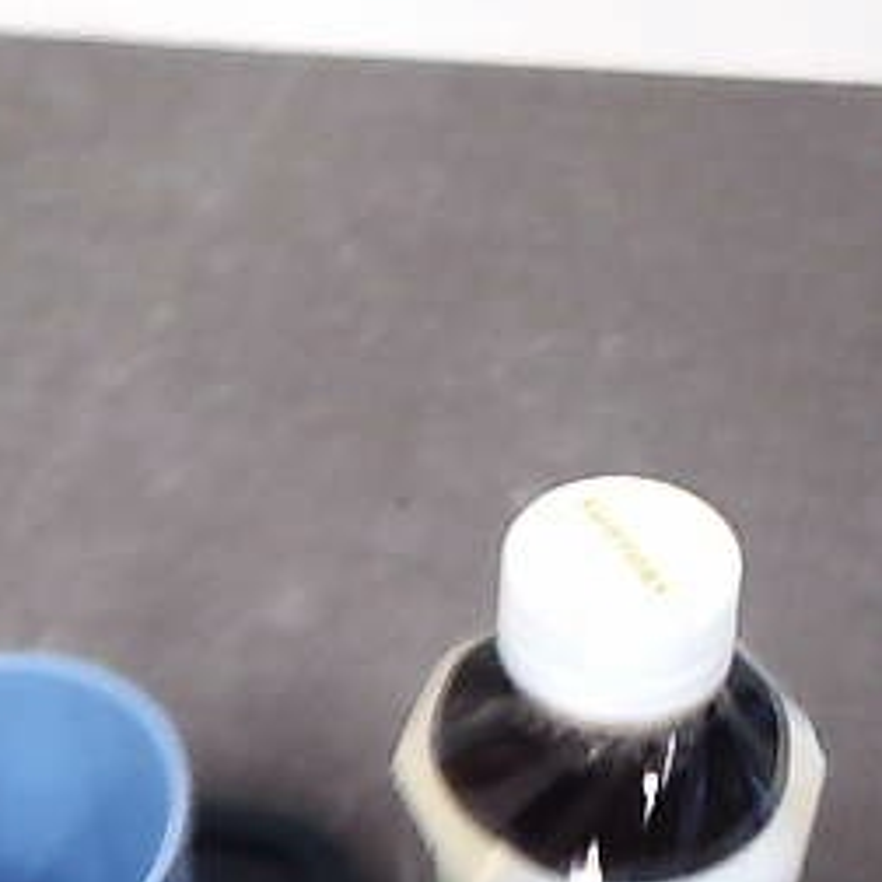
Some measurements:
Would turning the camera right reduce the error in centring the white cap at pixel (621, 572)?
yes

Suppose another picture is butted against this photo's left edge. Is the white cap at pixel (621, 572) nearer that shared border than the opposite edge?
no

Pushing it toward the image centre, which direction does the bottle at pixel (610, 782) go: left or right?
left

